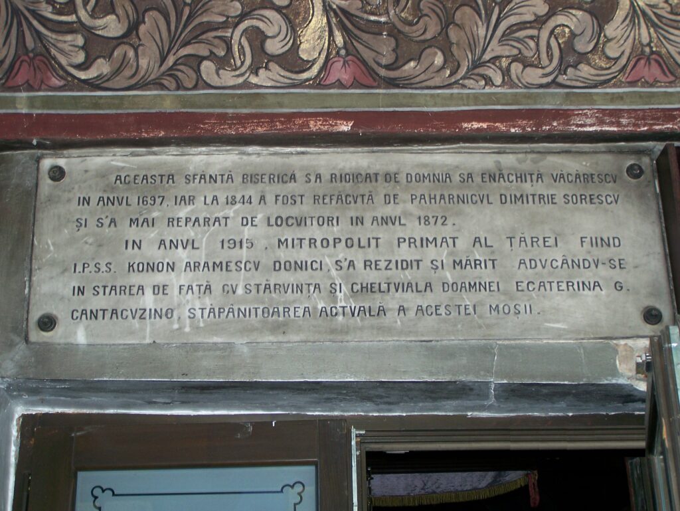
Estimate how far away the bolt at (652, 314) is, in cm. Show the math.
Edge pixels: (642, 316), (662, 316)
Actual size ≈ 4.3 cm
Size in pixels = 662 - 642 = 20 px
Focal length ≈ 1160 px
Depth = focal length * actual size / size in pixels = 1160 * 4.3 / 20 = 249.4 cm
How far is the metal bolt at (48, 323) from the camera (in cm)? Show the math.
Edge pixels: (36, 323), (56, 323)
Actual size ≈ 4.2 cm
Size in pixels = 56 - 36 = 20 px
Depth = focal length * actual size / size in pixels = 1160 * 4.2 / 20 = 243.6 cm
